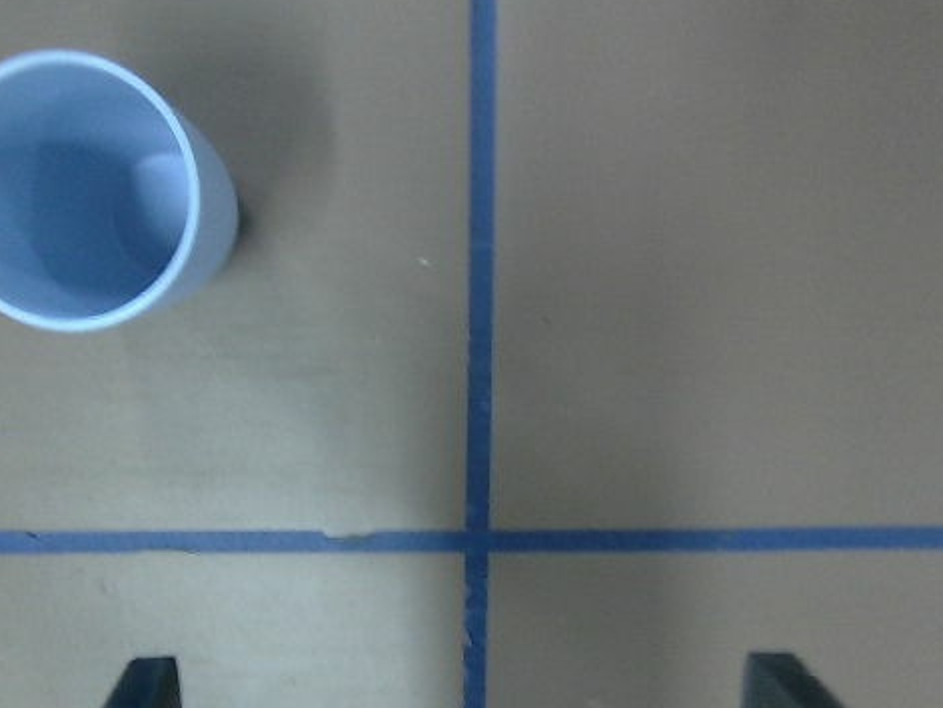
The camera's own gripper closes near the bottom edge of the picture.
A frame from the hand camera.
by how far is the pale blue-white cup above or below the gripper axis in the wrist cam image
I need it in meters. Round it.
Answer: 0.09 up
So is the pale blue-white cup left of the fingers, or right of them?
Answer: left
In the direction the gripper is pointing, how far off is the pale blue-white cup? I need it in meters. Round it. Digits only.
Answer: 0.21
